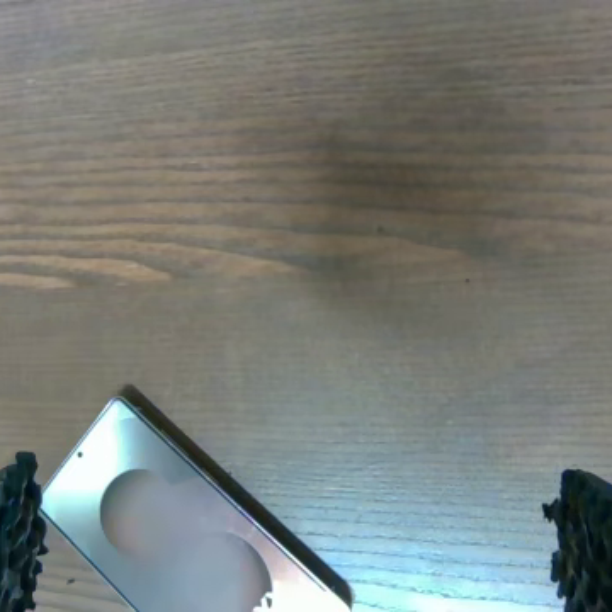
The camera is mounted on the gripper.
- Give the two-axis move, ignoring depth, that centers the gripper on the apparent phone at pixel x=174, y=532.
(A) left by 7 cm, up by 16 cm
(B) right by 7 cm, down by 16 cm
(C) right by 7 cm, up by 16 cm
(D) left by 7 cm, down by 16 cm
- (D)
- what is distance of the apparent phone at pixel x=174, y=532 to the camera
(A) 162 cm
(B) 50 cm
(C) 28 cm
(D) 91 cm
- (C)
